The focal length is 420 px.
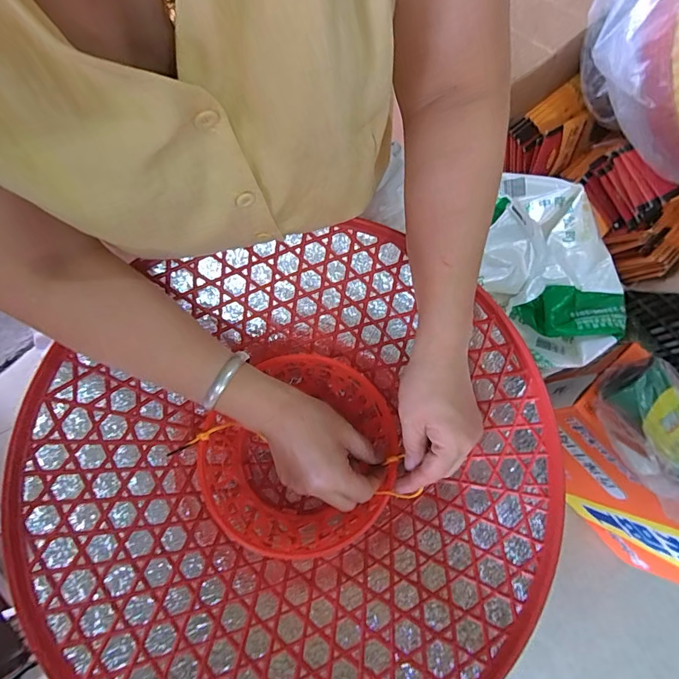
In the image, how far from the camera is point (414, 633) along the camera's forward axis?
1.077ft

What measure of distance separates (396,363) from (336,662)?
25.1 centimetres

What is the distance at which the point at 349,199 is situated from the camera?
0.339m

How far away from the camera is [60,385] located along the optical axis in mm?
346

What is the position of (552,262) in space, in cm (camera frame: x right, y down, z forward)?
(28.6, -10.4, 55.7)

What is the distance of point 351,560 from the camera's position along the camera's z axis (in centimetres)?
38.2

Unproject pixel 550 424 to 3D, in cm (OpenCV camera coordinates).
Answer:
(17.4, 6.9, 34.3)

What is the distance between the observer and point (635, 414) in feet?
1.920

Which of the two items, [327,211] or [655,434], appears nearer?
[327,211]

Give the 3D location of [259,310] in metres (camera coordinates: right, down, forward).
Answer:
(-0.080, -0.030, 0.419)

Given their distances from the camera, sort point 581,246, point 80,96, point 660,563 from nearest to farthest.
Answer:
point 80,96 < point 581,246 < point 660,563

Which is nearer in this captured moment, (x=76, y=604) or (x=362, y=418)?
(x=76, y=604)

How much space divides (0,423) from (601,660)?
1428mm

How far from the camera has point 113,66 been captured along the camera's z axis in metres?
0.174

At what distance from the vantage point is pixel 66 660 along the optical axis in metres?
0.285

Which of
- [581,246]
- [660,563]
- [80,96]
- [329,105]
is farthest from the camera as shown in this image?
[660,563]

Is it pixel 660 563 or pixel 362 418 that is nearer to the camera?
pixel 362 418

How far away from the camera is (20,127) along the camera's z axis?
184mm

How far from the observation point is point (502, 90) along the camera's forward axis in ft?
0.981

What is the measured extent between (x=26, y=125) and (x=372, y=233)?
0.868ft

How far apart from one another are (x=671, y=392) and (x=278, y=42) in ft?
2.168

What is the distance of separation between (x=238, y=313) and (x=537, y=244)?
0.398 meters

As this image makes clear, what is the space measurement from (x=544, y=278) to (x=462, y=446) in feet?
1.134
